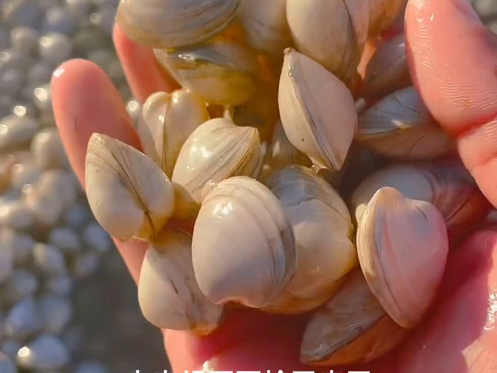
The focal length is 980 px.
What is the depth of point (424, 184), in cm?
22.1
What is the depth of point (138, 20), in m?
0.228
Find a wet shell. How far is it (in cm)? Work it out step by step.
Location: (243, 244)
Opposite edges: (234, 177), (252, 306)
Size in the image = √((252 - 234)² + (306 - 177)²) = 130 px
True size ≈ 2.7 cm
Distance from the camera = focal length × true size / size in the image = 980 × 2.7 / 130 = 20.4 cm
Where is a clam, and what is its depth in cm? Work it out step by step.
Location: (314, 238)
Opposite edges: (308, 168), (318, 305)
Size in the image = √((318 - 308)² + (305 - 168)²) = 137 px
True size ≈ 2.9 cm
Distance from the camera = focal length × true size / size in the image = 980 × 2.9 / 137 = 20.7 cm
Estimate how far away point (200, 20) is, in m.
0.226
